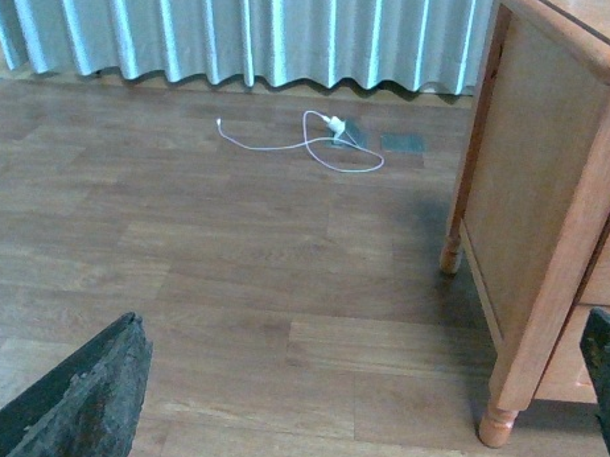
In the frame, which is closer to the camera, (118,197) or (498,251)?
(498,251)

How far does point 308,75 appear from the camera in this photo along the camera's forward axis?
5.766 ft

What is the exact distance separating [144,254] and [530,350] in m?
0.712

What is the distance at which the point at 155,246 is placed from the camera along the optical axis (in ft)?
3.389

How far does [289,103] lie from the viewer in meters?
1.672

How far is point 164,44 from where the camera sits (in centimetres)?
167.1

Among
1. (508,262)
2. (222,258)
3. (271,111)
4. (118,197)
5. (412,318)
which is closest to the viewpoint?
(508,262)

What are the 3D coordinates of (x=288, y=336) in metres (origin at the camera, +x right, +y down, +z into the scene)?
(-0.027, 0.173, 0.848)

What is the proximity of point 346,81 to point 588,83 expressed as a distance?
143.6cm

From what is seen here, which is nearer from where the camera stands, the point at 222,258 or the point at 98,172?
the point at 222,258

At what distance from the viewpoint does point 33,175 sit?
1242 mm

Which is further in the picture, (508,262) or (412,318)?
(412,318)

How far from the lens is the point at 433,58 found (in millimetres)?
1708

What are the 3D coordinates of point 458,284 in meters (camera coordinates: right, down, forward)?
(0.282, 0.103, 0.965)

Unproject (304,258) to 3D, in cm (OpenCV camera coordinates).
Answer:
(-0.1, 5.7, 101.9)

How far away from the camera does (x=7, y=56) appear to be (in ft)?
5.628

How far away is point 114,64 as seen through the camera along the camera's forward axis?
1760 mm

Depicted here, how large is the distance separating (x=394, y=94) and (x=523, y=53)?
3.875ft

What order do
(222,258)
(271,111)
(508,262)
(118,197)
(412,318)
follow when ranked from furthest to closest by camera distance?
1. (271,111)
2. (118,197)
3. (222,258)
4. (412,318)
5. (508,262)

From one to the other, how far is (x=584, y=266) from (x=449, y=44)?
1.340m

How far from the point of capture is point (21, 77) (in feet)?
5.856

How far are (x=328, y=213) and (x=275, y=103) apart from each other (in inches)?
25.47

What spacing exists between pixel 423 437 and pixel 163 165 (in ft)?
2.952
